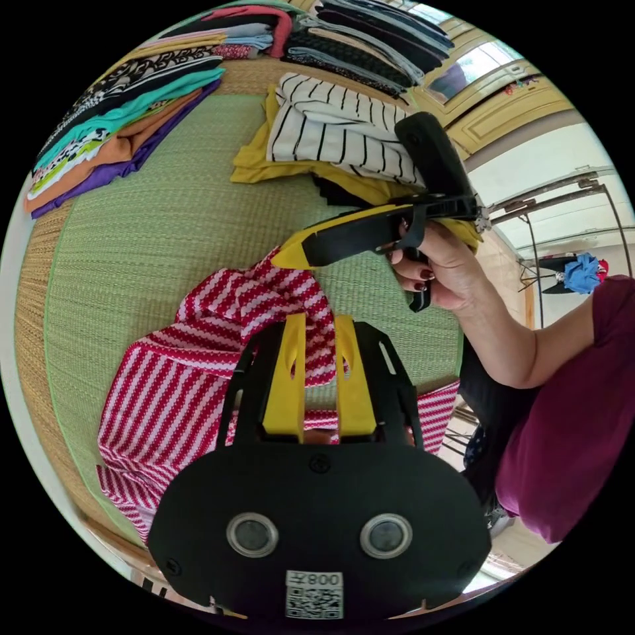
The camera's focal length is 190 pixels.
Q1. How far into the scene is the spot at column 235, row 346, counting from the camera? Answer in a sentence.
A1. The depth is 0.259 meters.

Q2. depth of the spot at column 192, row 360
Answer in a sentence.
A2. Its depth is about 0.231 meters.

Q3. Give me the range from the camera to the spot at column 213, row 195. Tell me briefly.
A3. 0.250 meters from the camera.

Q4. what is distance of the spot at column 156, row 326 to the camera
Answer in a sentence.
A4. I'd say 0.228 meters.

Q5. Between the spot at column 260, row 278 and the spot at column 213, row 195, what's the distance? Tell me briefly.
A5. Approximately 0.191 meters.

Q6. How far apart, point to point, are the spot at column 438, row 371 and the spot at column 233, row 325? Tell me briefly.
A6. Around 0.424 meters, point to point.

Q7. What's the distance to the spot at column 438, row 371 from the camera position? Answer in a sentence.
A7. It's roughly 0.367 meters from the lens.

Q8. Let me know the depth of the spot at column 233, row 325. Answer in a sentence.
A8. That's 0.256 meters.

